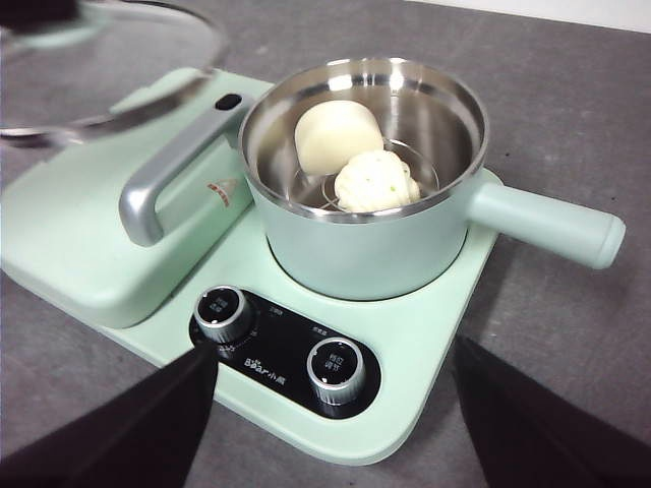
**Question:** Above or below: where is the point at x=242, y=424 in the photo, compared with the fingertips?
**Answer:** In the photo, the point at x=242, y=424 is below the fingertips.

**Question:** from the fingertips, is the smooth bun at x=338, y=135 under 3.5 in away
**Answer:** no

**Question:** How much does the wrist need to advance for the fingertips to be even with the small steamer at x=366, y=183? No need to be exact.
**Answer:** About 18 cm along the axis.

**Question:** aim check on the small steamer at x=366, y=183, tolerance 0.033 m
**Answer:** yes

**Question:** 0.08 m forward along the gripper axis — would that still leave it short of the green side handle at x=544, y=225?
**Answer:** yes

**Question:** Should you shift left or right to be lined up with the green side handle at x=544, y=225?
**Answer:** Confirmed: right.

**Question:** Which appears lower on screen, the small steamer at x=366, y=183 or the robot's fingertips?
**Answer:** The robot's fingertips are lower in the picture.

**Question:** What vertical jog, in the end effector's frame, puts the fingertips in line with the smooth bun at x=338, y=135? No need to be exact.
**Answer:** Shift 3 cm up.

